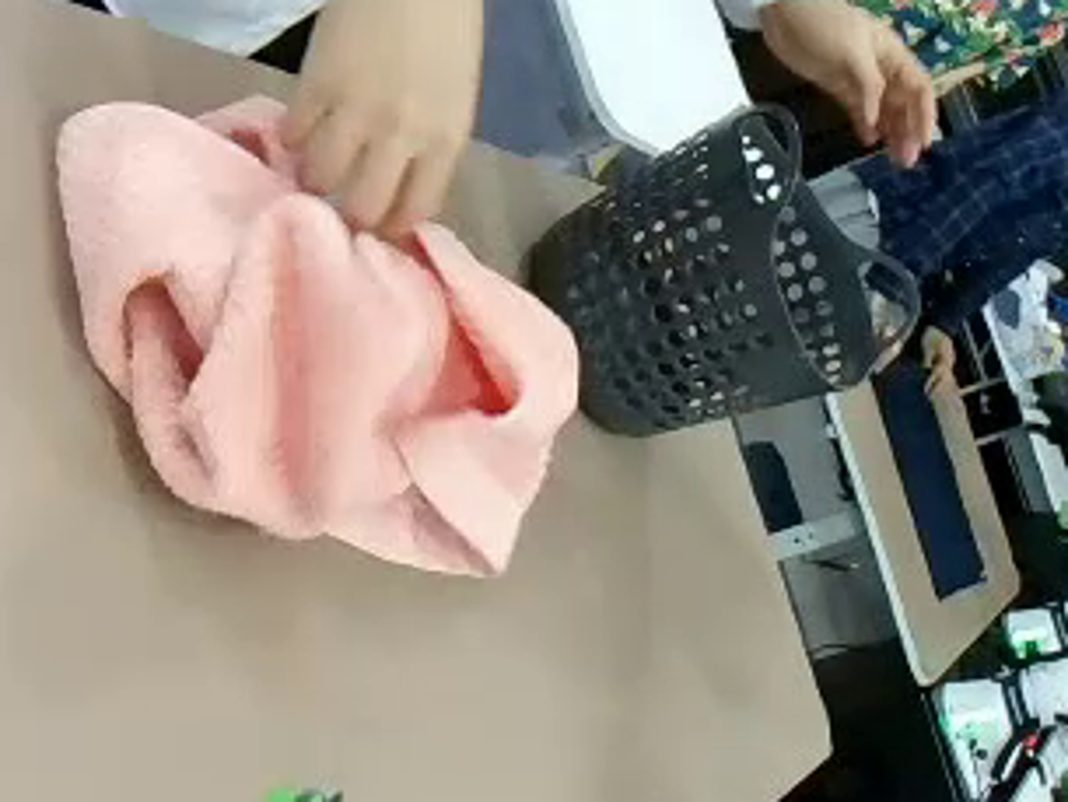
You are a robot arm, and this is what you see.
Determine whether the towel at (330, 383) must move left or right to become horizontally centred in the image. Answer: right
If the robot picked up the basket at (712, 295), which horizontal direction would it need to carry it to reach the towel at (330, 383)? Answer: left
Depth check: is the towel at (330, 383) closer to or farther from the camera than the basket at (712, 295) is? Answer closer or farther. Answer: closer
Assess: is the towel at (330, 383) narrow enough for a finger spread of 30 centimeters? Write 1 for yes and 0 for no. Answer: 1
